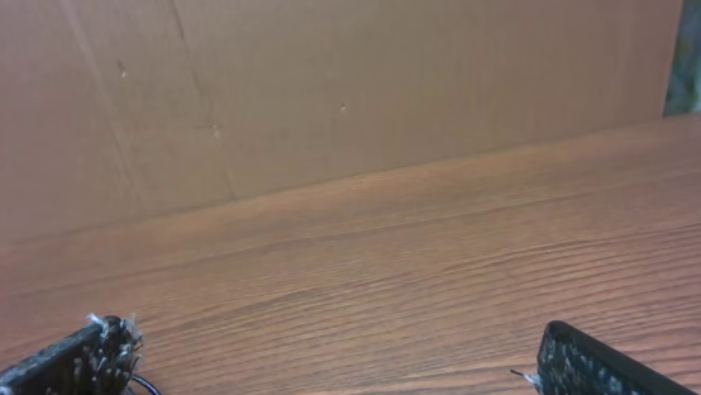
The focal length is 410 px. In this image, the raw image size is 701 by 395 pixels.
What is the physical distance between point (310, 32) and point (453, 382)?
1.485 feet

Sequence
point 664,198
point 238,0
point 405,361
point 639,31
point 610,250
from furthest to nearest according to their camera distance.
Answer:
point 639,31
point 238,0
point 664,198
point 610,250
point 405,361

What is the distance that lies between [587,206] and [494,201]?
0.097 metres

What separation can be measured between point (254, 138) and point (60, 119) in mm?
283

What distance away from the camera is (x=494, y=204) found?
1.602 feet

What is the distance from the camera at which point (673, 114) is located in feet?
2.036

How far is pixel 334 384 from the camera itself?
12.04 inches

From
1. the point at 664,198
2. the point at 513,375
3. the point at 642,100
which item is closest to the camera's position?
the point at 513,375

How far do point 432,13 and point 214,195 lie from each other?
41.7 cm

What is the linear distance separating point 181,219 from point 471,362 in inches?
18.75

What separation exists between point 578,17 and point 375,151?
0.330 metres

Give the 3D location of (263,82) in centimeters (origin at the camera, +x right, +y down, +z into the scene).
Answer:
(-12.2, -16.1, 57.2)

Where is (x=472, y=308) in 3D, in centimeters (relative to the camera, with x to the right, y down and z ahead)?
(10.2, 9.3, 34.8)

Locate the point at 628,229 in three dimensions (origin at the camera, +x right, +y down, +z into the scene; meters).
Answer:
(0.270, 0.031, 0.402)

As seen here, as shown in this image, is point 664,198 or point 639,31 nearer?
point 664,198

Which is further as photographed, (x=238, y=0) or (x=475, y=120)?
(x=475, y=120)

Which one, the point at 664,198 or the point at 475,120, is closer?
the point at 664,198

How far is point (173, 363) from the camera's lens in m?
0.354

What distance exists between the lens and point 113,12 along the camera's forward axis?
0.522 meters

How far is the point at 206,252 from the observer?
20.21 inches

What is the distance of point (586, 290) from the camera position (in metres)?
0.342

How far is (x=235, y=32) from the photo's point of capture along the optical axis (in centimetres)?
54.1

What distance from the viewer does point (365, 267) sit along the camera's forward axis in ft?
1.396
